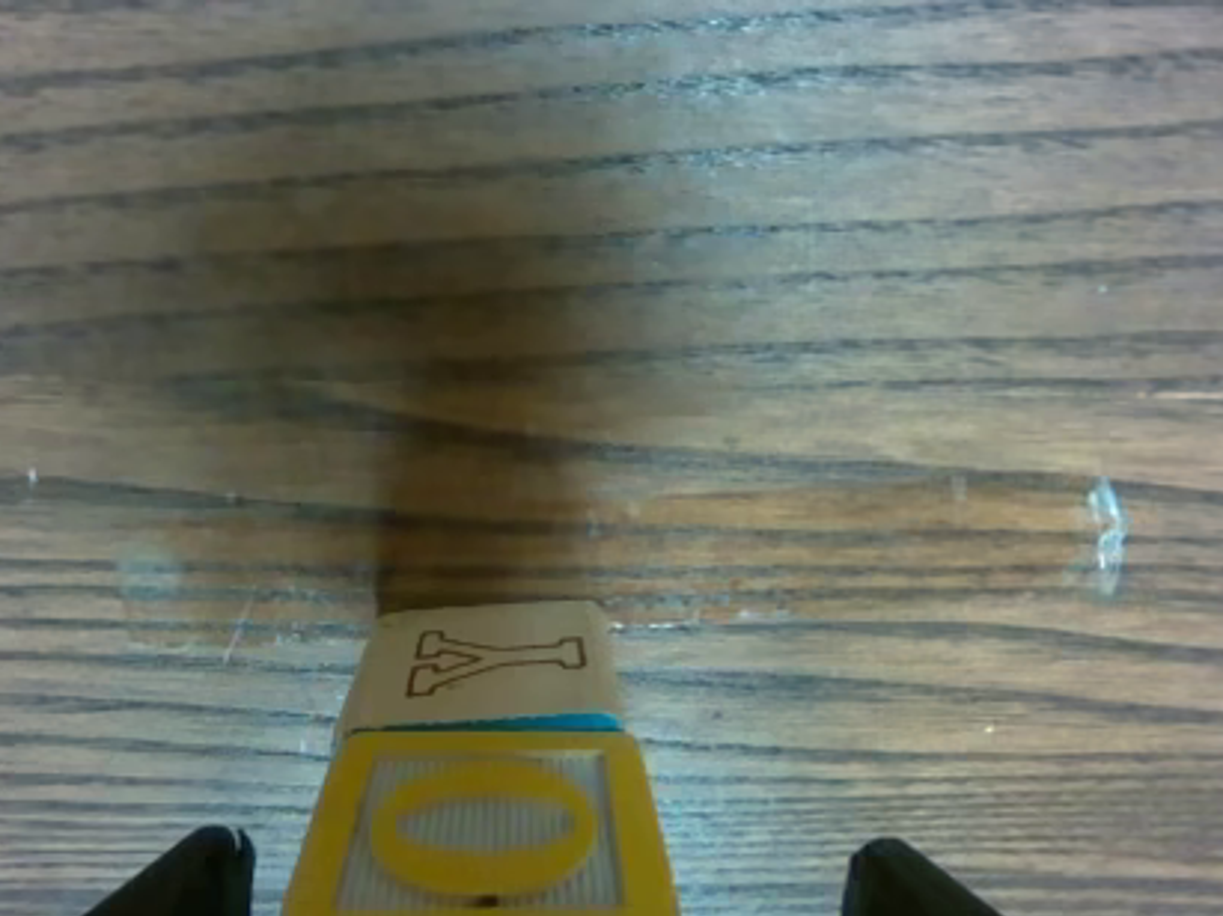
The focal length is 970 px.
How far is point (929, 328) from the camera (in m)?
0.119
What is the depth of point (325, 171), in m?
0.110
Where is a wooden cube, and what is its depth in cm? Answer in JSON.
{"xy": [483, 846], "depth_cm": 7.9}
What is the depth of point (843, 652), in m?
0.132
